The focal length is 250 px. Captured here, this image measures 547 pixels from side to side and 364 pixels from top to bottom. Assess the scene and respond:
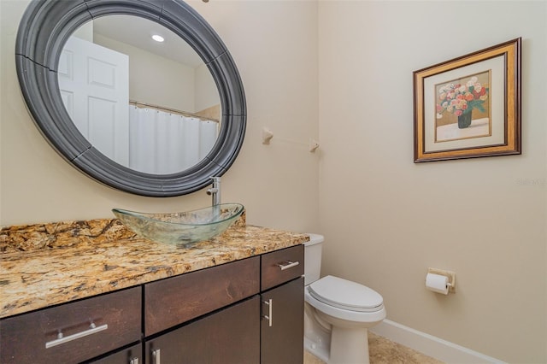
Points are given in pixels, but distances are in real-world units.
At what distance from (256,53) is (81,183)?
50.9 inches

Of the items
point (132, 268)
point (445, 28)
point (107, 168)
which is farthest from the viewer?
point (445, 28)

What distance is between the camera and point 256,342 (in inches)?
37.0

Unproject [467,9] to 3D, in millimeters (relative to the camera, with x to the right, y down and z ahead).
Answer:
(1161, -1033, 1481)

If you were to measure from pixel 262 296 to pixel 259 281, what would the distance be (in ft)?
0.21

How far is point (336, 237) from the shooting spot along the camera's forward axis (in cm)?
206

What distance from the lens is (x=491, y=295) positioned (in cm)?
140

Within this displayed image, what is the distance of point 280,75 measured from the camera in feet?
6.01

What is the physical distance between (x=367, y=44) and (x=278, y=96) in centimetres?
82

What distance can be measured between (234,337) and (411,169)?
4.92ft

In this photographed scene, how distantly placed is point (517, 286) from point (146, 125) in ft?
6.87

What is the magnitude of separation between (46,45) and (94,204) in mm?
609

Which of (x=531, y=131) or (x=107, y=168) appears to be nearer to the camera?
(x=107, y=168)

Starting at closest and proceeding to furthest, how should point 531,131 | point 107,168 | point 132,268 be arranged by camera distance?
point 132,268
point 107,168
point 531,131

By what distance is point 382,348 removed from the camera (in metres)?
1.67

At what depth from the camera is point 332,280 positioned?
1.67m

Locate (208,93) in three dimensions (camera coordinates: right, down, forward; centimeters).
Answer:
(-37, -50, 140)

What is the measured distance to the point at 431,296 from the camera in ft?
5.24

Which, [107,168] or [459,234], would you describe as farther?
[459,234]

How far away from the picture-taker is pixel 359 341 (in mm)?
1424

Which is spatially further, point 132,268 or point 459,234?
point 459,234

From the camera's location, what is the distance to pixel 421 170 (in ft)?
5.41

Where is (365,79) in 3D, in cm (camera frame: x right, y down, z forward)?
(71, -80, 191)
